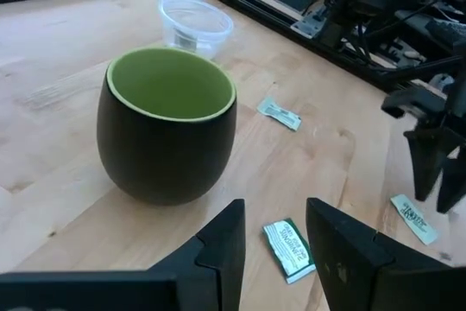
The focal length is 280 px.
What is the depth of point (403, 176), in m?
0.38
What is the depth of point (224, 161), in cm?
21.8
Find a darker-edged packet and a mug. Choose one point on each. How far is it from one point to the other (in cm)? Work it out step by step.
Darker-edged packet: at (288, 251), depth: about 24.7 cm
Mug: at (169, 122), depth: about 16.4 cm
Gap across the image: about 13.2 cm
Depth gap = 24.7 - 16.4 = 8.3 cm
Distance = sqrt(gap across the image^2 + depth gap^2) = sqrt(13.2^2 + 8.3^2) = 15.6 cm
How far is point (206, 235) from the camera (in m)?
0.07
